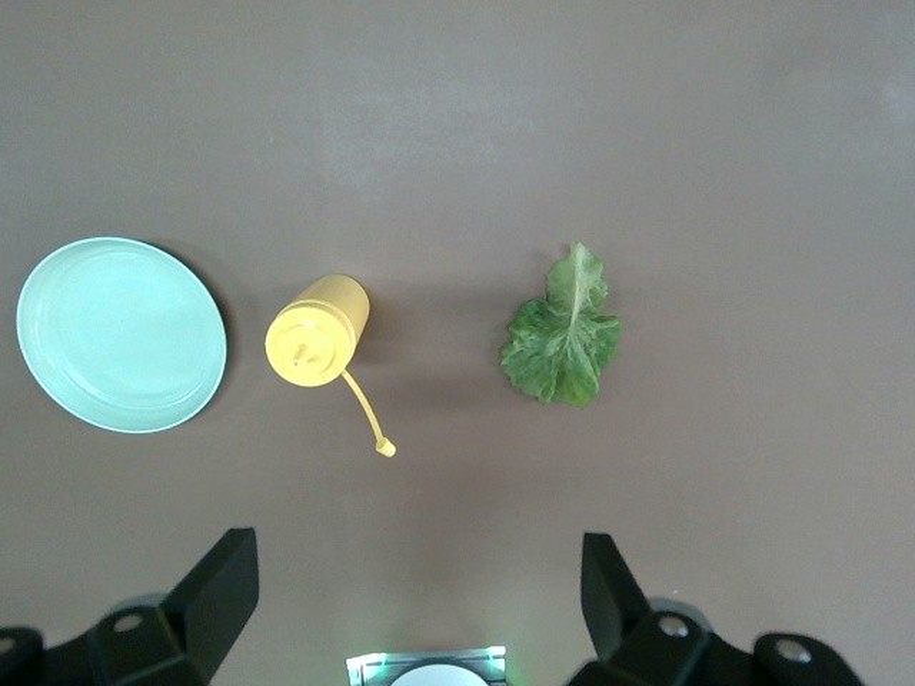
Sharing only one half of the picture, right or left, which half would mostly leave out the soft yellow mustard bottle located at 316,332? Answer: right
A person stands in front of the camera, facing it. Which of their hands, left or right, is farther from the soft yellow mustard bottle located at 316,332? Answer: left
